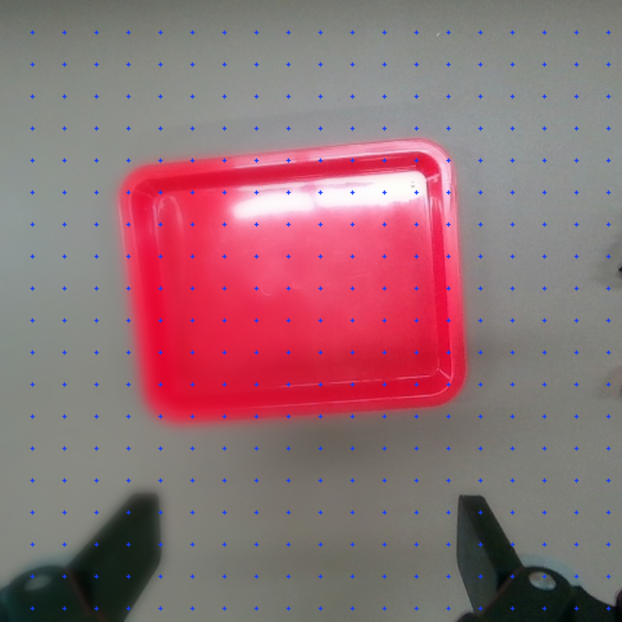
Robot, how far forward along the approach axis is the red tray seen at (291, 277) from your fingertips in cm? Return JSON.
{"answer_cm": 37.4}
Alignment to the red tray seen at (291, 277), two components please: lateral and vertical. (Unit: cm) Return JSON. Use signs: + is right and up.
{"right_cm": -4.3, "up_cm": 6.9}
